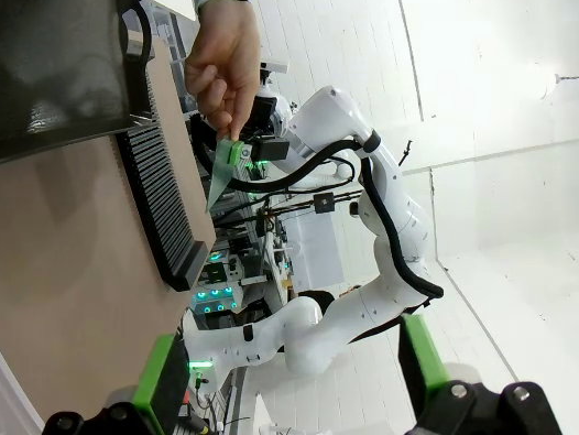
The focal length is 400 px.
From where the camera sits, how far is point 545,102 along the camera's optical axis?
153.07 inches

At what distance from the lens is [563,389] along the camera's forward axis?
7.980 ft

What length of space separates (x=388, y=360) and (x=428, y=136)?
240.9cm

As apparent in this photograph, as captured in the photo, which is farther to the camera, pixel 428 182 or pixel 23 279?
pixel 428 182

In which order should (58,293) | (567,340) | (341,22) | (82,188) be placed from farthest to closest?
(341,22)
(567,340)
(82,188)
(58,293)

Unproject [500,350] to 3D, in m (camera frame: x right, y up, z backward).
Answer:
(1.894, -1.185, -3.100)

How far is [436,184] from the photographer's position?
4.388 meters

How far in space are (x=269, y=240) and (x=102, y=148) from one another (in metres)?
2.112

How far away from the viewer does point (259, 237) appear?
2.636 meters

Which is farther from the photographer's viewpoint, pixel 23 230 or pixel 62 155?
pixel 62 155

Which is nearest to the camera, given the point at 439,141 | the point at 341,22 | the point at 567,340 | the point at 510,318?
the point at 567,340

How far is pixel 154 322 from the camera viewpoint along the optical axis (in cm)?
64.7

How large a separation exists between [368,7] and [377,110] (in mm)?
1112

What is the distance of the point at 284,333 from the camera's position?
3.303 ft

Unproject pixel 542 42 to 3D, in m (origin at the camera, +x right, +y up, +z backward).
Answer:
(2.891, 1.994, -3.608)

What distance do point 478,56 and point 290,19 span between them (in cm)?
206.3

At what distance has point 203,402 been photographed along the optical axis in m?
1.030

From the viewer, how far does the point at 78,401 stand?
1.265 ft

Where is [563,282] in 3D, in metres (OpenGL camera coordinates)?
(2.946, -0.688, -3.556)

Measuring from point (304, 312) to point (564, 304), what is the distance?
3.560 m

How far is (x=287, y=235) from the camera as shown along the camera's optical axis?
9.287 ft

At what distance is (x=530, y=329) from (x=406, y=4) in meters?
3.431

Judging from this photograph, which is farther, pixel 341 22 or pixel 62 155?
pixel 341 22
